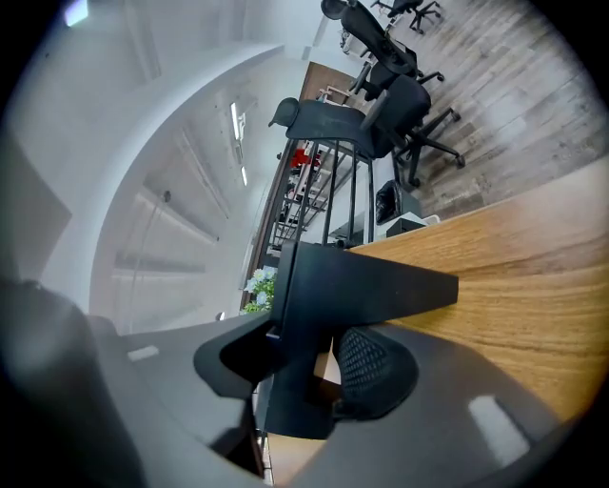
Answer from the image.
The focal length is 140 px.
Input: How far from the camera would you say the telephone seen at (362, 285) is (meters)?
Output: 0.086 meters
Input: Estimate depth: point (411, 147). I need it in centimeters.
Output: 82.9 centimeters
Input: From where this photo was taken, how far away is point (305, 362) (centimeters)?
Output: 8.1 centimeters
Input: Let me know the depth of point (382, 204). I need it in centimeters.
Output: 94.5 centimeters
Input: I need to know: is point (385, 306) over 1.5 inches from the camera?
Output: yes
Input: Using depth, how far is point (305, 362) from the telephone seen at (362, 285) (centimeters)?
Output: 6.5 centimeters
